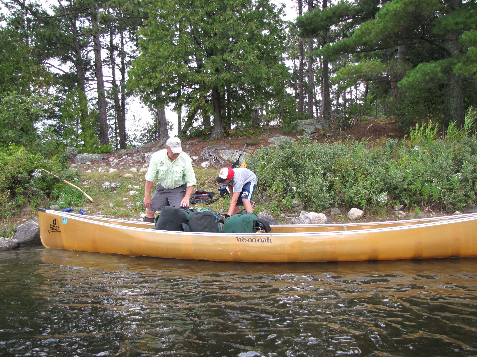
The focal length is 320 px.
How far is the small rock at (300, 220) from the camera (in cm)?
591.8
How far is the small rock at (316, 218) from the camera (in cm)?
587.5
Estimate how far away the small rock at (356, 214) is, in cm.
608.6
